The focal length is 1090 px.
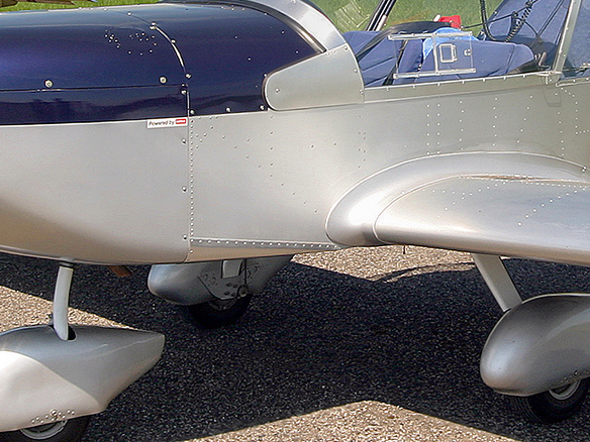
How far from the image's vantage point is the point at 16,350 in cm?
394

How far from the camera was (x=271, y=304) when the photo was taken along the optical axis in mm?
5919

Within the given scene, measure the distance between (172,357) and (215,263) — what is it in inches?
19.6

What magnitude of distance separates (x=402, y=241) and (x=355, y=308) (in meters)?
1.88

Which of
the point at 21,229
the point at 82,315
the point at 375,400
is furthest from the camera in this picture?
the point at 82,315

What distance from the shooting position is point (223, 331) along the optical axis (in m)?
5.49

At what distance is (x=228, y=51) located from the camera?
155 inches

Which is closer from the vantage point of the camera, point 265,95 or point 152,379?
point 265,95

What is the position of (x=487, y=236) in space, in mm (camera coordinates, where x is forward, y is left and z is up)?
(3753, -667, -55)

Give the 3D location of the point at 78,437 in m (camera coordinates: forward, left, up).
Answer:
(4.12, 0.78, -0.78)

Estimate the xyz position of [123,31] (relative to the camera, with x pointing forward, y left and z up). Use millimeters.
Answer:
(3889, 598, 668)

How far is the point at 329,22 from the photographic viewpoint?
13.7 feet

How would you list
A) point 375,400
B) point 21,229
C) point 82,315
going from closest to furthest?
point 21,229 < point 375,400 < point 82,315

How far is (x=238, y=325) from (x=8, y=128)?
222cm

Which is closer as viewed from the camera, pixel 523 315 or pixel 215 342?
pixel 523 315

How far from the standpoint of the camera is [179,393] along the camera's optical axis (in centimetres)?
471

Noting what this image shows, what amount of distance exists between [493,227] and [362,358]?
1468 millimetres

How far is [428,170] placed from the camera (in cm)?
437

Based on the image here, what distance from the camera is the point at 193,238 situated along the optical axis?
3.96m

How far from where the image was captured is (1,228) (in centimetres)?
376

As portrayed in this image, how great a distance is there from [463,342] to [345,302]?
2.94ft

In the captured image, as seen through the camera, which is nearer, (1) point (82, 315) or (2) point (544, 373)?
(2) point (544, 373)

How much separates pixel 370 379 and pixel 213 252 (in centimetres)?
114
